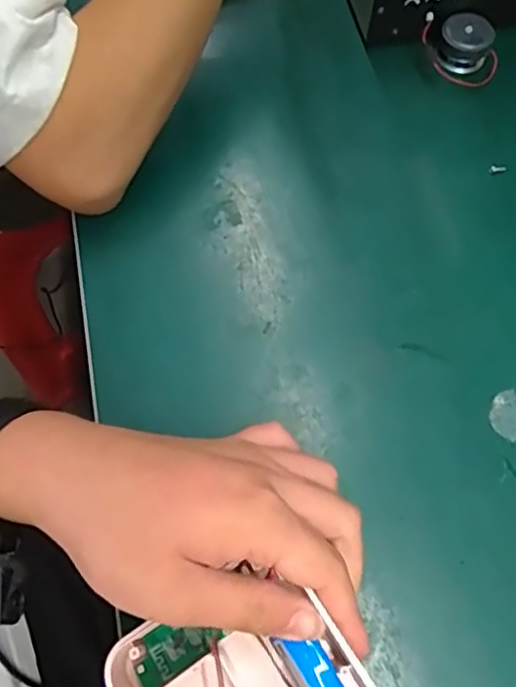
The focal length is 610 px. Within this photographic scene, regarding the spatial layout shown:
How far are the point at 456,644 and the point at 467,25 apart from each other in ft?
1.357

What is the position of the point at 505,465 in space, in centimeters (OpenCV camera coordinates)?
(14.3, 6.9, 35.3)

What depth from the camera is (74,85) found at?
326mm

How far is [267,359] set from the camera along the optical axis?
0.373m

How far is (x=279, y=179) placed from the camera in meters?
0.426

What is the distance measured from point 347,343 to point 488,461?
105 mm

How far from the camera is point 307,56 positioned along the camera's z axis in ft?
1.559

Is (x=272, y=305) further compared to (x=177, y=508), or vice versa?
(x=272, y=305)

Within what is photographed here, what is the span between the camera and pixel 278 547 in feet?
0.878

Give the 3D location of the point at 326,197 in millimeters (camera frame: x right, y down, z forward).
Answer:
(49, -104, 424)

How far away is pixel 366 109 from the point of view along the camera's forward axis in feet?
1.484

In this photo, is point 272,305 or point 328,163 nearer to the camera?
point 272,305

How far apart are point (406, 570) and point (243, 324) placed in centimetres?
16.9

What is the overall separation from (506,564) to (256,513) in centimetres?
15.9

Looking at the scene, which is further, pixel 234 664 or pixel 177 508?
pixel 234 664

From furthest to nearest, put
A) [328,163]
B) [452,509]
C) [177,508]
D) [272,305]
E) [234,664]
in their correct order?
1. [328,163]
2. [272,305]
3. [452,509]
4. [234,664]
5. [177,508]

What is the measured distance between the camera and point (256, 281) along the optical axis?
393 mm

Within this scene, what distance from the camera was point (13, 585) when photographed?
27.0 centimetres

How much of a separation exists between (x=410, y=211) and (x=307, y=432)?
0.176 m

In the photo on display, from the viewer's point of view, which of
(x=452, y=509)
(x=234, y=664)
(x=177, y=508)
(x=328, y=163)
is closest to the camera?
(x=177, y=508)

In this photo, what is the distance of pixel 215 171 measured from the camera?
0.422 metres

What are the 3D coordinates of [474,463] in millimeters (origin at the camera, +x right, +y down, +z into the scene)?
(125, 69, 355)

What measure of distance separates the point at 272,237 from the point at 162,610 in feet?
0.783
